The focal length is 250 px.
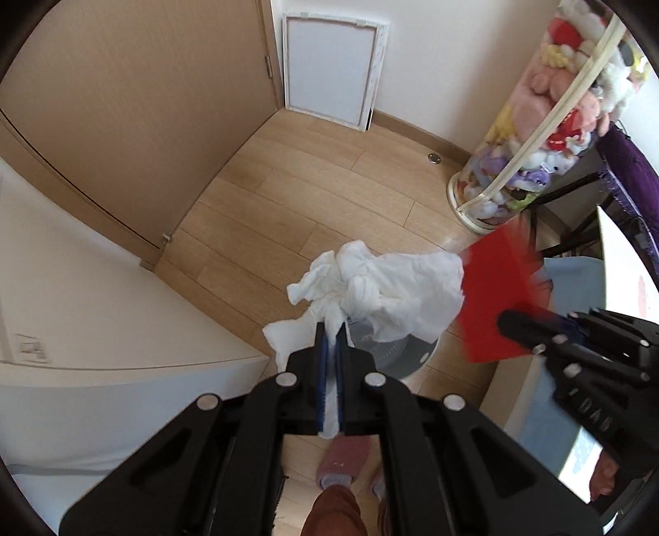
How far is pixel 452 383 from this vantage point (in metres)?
0.651

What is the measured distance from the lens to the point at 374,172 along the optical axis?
0.863 meters

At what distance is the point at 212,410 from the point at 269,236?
75.3 cm

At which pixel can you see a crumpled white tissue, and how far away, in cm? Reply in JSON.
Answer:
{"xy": [391, 288], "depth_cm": 10.7}

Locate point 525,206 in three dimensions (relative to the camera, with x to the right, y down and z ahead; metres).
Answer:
(0.638, -0.200, 0.631)

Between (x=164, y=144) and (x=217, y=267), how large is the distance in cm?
42.7

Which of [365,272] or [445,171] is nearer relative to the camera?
[365,272]

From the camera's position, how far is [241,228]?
791mm

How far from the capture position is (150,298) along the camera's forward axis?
1.505 feet

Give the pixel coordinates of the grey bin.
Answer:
[395, 354]

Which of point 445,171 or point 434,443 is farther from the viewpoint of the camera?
point 445,171

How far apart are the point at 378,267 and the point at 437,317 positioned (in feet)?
0.118

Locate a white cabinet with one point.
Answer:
(103,309)

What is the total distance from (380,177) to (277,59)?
0.646 meters

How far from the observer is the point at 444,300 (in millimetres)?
104

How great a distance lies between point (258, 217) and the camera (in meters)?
0.803

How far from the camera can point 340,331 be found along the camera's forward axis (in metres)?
0.106

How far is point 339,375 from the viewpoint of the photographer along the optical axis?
83 mm

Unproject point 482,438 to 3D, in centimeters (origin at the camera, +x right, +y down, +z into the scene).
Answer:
(4.2, 4.7, 4.9)

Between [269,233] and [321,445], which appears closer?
[321,445]
